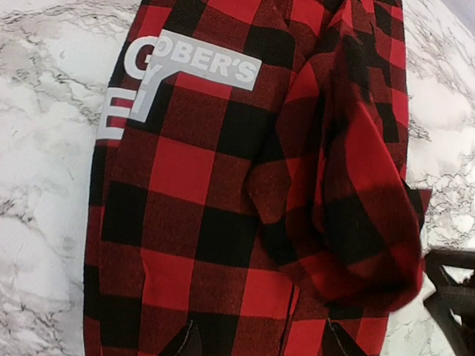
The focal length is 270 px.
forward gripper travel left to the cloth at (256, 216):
9.8 centimetres
